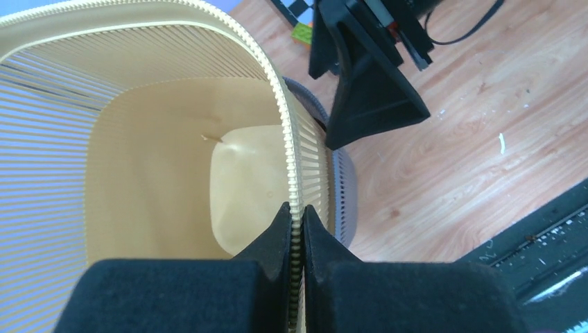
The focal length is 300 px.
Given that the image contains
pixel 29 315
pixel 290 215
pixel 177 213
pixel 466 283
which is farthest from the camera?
pixel 177 213

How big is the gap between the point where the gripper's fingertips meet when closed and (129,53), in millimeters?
149

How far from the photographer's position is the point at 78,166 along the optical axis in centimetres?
22.7

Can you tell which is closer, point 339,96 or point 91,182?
point 339,96

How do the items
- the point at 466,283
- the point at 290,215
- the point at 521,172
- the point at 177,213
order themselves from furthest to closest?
the point at 521,172, the point at 177,213, the point at 290,215, the point at 466,283

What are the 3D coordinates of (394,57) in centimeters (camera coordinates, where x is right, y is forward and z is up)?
(5.1, 16.0, 6.0)

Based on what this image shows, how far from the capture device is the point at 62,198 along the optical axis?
0.718 ft

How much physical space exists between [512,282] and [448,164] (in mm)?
205

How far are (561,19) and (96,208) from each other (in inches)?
27.73

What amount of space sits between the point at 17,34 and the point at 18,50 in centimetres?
1.3

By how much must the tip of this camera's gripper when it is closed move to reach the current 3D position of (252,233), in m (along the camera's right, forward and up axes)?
(-0.050, 0.178, -0.051)

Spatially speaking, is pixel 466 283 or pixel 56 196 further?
pixel 56 196

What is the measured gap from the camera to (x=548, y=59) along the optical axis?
1.596ft

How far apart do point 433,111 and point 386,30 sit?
0.421 metres

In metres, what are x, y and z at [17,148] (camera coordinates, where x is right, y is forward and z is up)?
(-0.187, 0.196, 0.014)

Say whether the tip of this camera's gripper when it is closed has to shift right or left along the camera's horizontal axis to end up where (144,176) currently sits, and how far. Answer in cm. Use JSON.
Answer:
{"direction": "left", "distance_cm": 13.8}

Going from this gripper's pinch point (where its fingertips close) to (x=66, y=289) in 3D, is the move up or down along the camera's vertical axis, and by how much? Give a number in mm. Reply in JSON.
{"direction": "down", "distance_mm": 67}

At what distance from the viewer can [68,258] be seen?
217mm

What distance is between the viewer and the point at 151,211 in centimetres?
27.2

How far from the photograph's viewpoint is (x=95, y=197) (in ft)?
0.778

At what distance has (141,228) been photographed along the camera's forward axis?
10.38 inches

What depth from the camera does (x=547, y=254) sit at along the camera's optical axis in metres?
0.448

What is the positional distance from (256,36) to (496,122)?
51.0 centimetres

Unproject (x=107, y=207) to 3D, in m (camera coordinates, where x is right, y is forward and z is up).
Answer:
(-0.158, 0.244, -0.031)

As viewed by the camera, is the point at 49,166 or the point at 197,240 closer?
the point at 49,166

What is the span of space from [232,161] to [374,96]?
18.8 cm

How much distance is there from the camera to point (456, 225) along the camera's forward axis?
49.3cm
